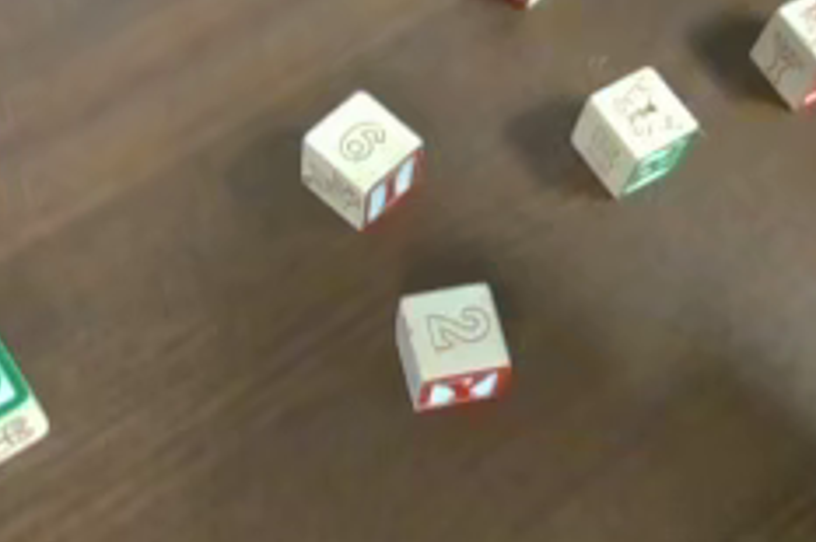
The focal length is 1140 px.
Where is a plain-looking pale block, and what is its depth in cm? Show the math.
Pixel: (358, 145)
Endpoints: (323, 122), (400, 198)
Size in the image = √((400 − 323)² + (198 − 122)²) = 108 px
Physical size ≈ 3.8 cm
Distance from the camera = focal length × physical size ÷ size in the image = 1140 × 3.8 ÷ 108 = 40.1 cm
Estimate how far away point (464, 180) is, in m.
0.432
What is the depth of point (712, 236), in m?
0.436
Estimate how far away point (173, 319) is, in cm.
39.8
